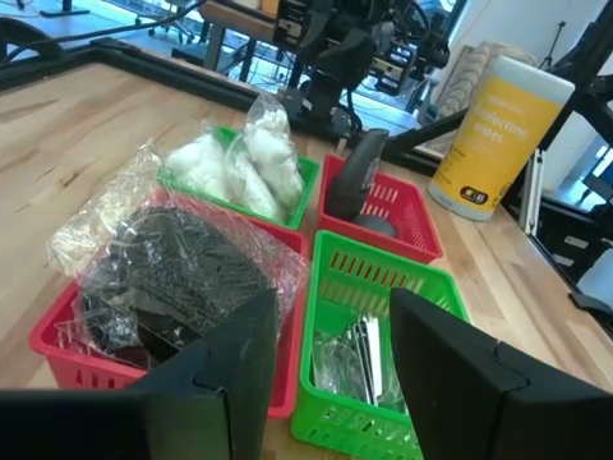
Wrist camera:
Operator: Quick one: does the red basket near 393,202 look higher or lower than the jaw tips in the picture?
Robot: Higher.
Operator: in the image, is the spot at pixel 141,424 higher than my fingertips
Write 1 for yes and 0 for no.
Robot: 0.
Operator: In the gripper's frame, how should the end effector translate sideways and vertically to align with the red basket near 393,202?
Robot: 9.5 cm to the right; 7.4 cm down.
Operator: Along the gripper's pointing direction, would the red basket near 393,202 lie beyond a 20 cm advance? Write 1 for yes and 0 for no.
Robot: 1
